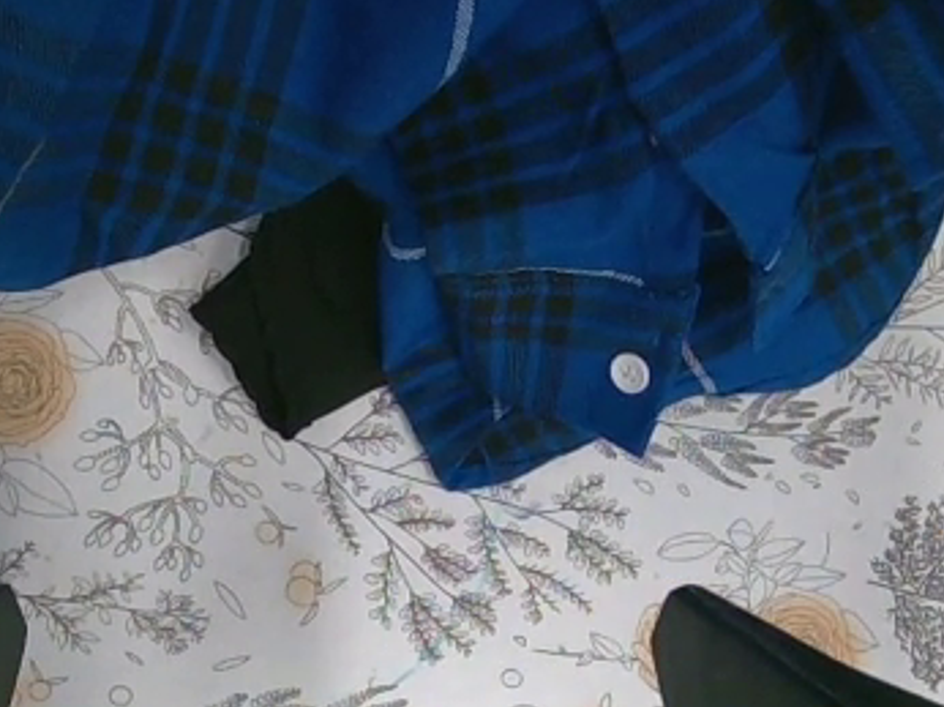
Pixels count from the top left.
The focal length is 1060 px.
right of the claw: the shirt at 661,75? Answer yes or no. yes
How far should I advance the hand so its fingertips are level with the shirt at 661,75? 13.1 cm
